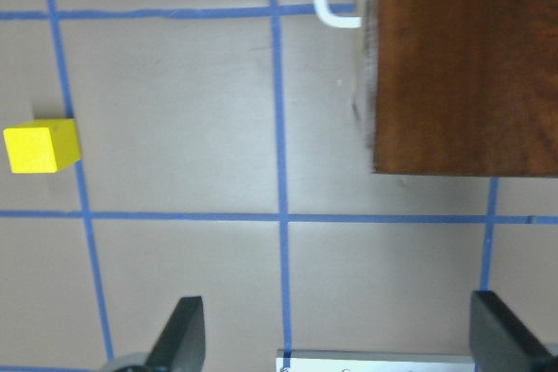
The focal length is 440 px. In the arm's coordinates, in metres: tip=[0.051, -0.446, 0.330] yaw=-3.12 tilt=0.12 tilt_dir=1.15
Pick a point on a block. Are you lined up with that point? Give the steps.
Block: at (40, 145)
Going straight down, the gripper lands at: (328, 131)
Error right in the image ≈ -0.303 m
Error up in the image ≈ -0.003 m
Image right, in the arm's axes = (cos(yaw), sin(yaw)) = (cos(-3.12), sin(-3.12)) = (-1.000, -0.022)
Image up, in the arm's axes = (-sin(yaw), cos(yaw)) = (0.022, -1.000)
Move = error right · image right + error up · image up = -0.303 · (-1.000, -0.022) + (-0.003) · (0.022, -1.000) = (0.303, 0.010) m
Goal = tip + move = (0.051, -0.446) + (0.303, 0.010) = (0.354, -0.436) m
Distance to move = √(0.303² + 0.010²) = 0.303 m
Lined up (within 0.02 m)? 0.303 ≥ 0.02, so no
